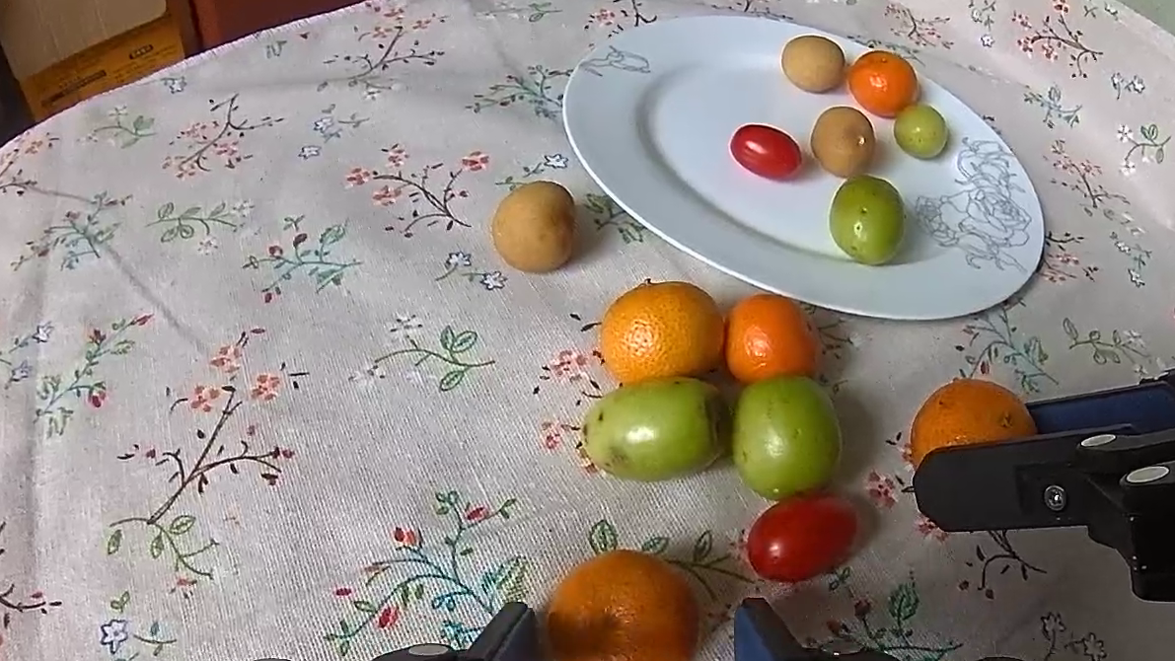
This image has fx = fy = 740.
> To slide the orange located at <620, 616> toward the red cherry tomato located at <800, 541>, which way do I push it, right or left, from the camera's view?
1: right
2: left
1
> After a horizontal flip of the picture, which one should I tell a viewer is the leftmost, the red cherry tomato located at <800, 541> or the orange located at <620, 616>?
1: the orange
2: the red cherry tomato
2
